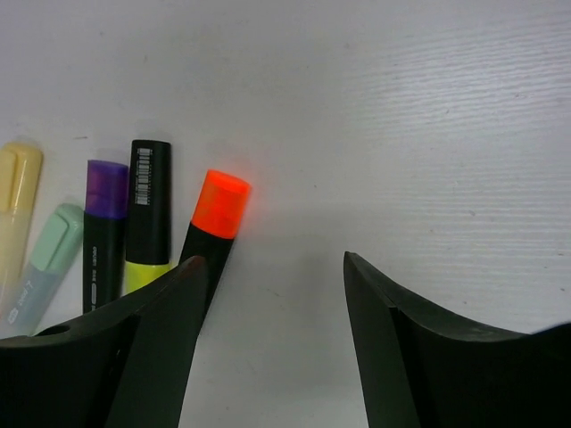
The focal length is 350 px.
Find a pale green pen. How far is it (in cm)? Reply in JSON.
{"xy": [58, 244], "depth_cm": 22.0}
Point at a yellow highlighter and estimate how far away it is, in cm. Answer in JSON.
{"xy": [20, 158], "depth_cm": 21.9}
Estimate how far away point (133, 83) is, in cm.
21.0
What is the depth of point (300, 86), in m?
0.19
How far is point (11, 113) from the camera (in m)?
0.23
